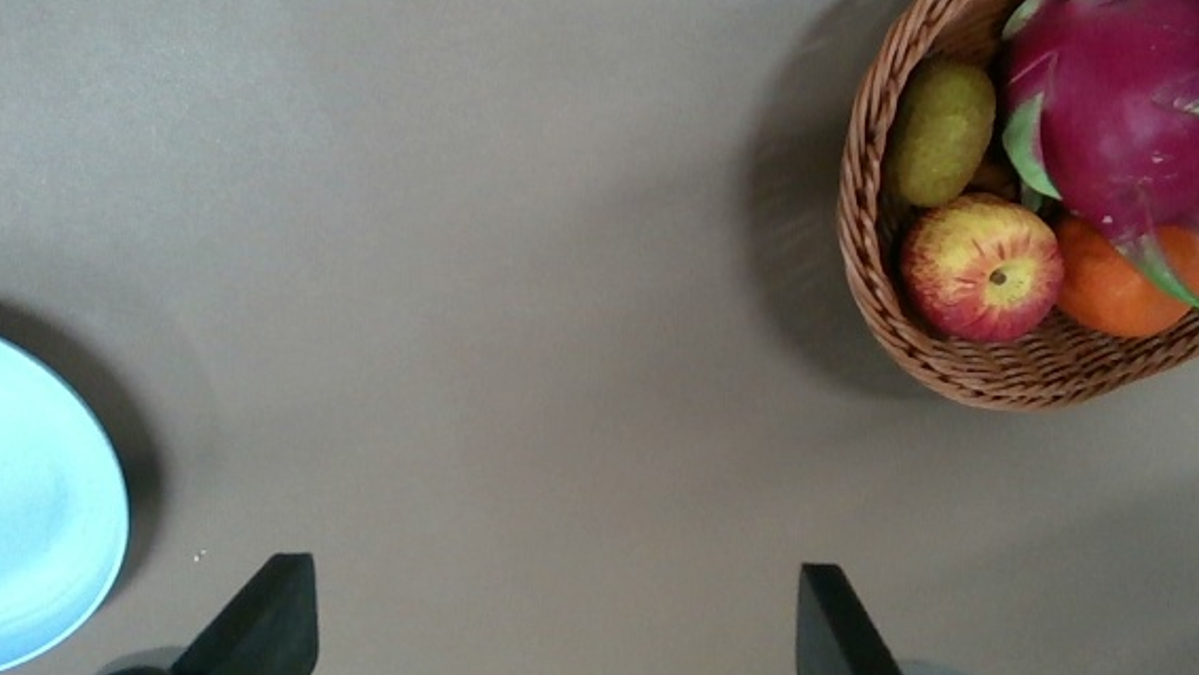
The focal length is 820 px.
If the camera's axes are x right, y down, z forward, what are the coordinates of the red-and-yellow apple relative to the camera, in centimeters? [17.2, -1.4, 37.5]
